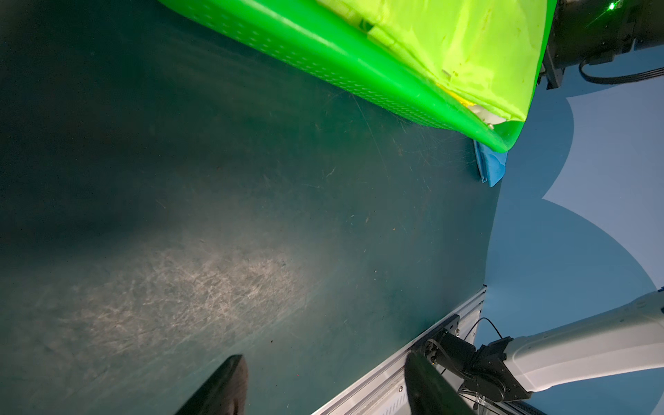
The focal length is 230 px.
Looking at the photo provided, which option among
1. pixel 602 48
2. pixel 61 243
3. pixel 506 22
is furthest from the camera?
pixel 602 48

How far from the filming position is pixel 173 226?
139 millimetres

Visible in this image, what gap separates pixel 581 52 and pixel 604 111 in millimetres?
376

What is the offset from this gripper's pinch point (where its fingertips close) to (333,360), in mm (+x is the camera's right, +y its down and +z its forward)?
(5, 110, 172)

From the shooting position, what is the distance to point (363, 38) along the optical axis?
8.2cm

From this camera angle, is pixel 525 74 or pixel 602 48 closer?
pixel 525 74

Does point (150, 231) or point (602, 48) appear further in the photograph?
point (602, 48)

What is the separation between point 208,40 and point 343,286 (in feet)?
0.732

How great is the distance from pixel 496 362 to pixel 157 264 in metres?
0.475

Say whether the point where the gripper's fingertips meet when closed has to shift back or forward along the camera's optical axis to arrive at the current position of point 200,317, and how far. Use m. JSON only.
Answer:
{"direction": "forward", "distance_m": 0.065}

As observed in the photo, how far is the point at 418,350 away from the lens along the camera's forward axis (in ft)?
1.337

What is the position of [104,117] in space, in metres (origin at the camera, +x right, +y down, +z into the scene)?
(-0.108, -0.042, 0.111)

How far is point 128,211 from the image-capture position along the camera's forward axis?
124 millimetres

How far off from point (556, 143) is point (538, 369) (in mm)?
450

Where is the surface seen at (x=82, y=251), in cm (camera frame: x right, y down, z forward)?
(-12.3, 1.8, 11.6)

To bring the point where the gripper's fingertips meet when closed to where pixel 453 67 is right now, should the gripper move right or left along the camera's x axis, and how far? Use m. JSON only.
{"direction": "right", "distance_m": 0.067}

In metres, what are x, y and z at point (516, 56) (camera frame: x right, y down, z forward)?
(0.120, -0.093, 0.148)

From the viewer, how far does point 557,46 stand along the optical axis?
24.9 centimetres

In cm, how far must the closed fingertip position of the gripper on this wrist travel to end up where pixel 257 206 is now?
10.6

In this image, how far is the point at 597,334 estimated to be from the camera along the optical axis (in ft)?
0.928

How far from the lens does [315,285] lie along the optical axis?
22.4 cm

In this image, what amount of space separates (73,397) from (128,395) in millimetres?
25

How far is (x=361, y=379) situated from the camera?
1.037 feet

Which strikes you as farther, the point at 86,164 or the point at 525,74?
the point at 525,74

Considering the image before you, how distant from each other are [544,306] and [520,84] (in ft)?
2.051

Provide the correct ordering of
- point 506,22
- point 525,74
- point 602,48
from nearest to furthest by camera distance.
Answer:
point 506,22, point 525,74, point 602,48

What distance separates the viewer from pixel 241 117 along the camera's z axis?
0.151 metres
